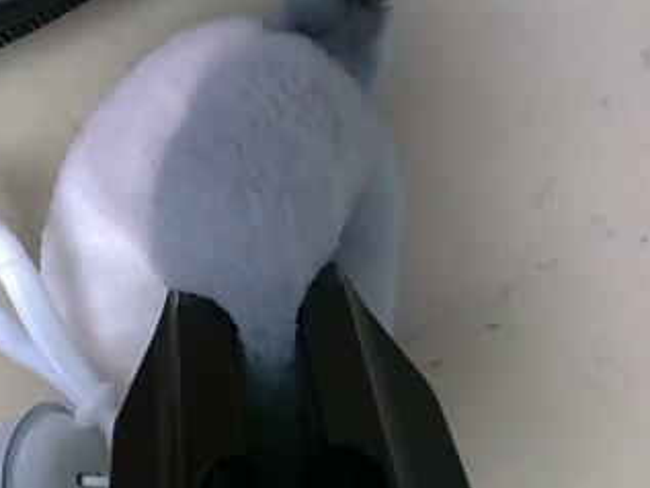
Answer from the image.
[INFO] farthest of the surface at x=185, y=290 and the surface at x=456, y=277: the surface at x=456, y=277
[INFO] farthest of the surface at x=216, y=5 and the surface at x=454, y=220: the surface at x=454, y=220
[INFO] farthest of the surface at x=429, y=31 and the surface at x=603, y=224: the surface at x=603, y=224
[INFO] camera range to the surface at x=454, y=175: 196 millimeters
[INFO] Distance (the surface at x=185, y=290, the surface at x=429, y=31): 99 millimeters
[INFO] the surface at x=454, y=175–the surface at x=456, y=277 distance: 26 millimeters
